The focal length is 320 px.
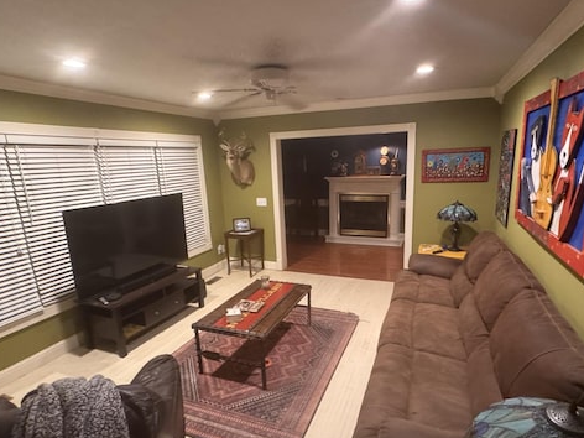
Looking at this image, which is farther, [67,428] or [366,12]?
[366,12]

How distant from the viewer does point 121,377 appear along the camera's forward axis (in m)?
2.64

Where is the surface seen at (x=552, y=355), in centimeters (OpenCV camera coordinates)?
(104, 55, 123)

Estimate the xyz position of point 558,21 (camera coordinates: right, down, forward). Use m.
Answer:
(1.52, -1.12, 1.86)

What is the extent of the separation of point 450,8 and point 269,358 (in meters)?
2.74

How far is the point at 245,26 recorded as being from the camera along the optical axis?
189cm

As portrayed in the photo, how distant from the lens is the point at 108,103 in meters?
3.49

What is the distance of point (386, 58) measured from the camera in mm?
2529

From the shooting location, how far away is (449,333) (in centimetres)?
224

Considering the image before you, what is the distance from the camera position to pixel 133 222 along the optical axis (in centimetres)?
336

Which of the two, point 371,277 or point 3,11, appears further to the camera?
point 371,277

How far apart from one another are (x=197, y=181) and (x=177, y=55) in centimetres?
257

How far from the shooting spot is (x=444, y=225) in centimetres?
418

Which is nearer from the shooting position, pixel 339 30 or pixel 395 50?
pixel 339 30

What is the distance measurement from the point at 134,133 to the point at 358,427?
3.66 m

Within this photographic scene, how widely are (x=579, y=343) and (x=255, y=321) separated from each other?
1954mm

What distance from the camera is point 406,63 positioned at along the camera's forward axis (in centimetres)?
268

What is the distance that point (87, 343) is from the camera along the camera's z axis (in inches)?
123

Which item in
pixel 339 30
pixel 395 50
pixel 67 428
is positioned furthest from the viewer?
pixel 395 50

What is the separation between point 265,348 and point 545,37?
3.09 meters

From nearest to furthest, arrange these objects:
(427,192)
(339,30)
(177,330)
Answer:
1. (339,30)
2. (177,330)
3. (427,192)

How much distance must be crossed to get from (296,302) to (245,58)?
2007 mm

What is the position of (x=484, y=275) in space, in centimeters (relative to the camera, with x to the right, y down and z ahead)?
(143, 42, 235)
